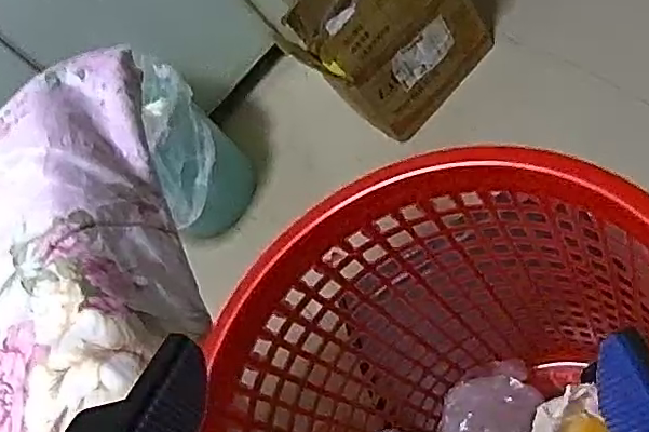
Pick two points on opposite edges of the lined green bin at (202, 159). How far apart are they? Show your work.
True size ~ 34.3 cm
Opposite edges: (163, 62), (226, 231)
Size in the image = sqrt((226 - 163)**2 + (231 - 62)**2) = 180 px
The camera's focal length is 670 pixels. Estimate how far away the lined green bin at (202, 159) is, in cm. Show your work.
Depth = focal length * true size / size in the image = 670 * 34.3 / 180 = 127.7 cm
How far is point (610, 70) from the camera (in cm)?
105.5
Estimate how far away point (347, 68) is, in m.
1.04
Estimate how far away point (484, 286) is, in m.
0.30
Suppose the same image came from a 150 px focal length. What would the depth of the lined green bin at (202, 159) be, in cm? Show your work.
Depth = focal length * true size / size in the image = 150 * 34.3 / 180 = 28.6 cm
